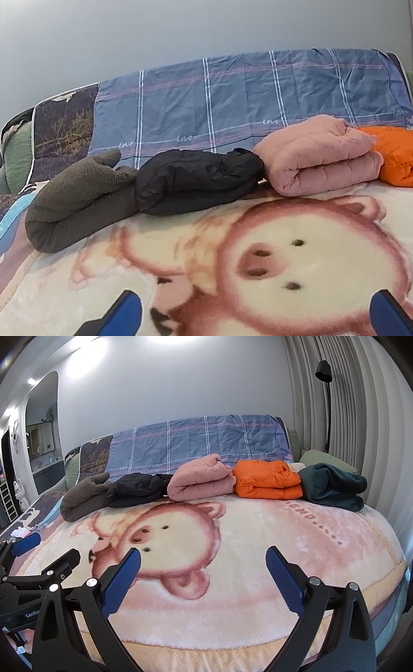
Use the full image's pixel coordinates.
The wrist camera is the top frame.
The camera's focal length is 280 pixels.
**Which is the far one, the spot at (176, 83) or the pink quilted garment at (323, 155)?**
The spot at (176, 83).

**Could you check which is nearer to the camera, the blue plaid sheet at (254, 105) or the olive fleece at (80, 201)?**
The olive fleece.

**How far is it from the black jacket at (195, 180) over to the olive fleece at (80, 201)?**
Approximately 0.225 m.

**Pick the nearer of the spot at (143, 238) and the spot at (135, 30).**
The spot at (143, 238).

**I need the depth offset of the spot at (61, 8) relative to the black jacket at (195, 180), please.**
Approximately 0.812 m.

**Please report the distance between the lens and the spot at (143, 49).**
Approximately 1.347 m.

